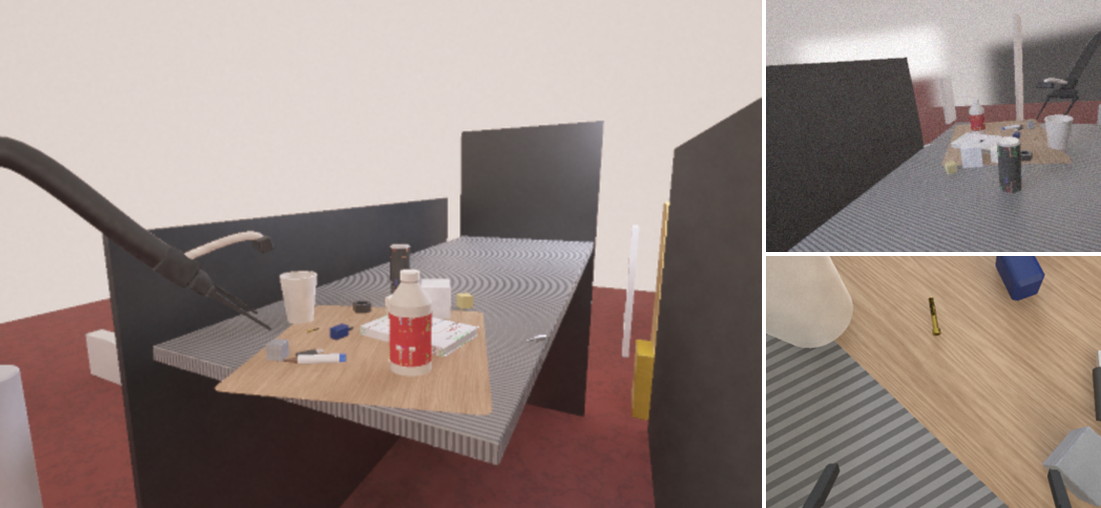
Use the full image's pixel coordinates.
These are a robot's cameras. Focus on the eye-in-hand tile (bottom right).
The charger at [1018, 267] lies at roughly 17.5 centimeters from the camera.
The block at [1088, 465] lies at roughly 13.4 centimeters from the camera.
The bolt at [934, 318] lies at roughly 19.4 centimeters from the camera.
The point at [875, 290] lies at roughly 21.1 centimeters from the camera.
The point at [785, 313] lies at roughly 15.4 centimeters from the camera.
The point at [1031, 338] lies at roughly 18.5 centimeters from the camera.
